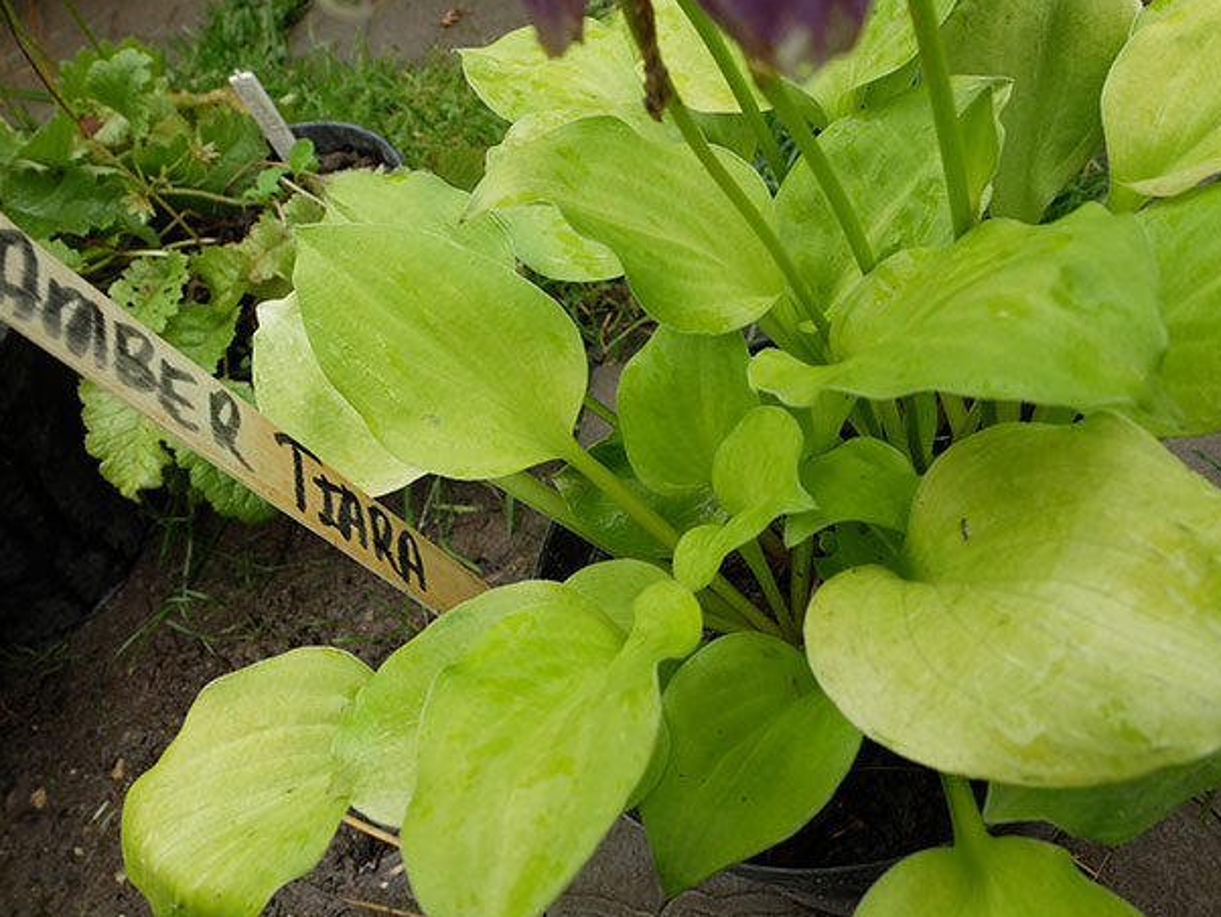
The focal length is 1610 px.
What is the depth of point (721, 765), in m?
0.51
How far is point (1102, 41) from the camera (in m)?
0.57
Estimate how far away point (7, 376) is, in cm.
78.0
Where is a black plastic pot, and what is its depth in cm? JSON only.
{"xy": [871, 806], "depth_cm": 60.3}
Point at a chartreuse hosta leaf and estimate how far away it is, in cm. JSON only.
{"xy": [1069, 613], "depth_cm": 41.5}
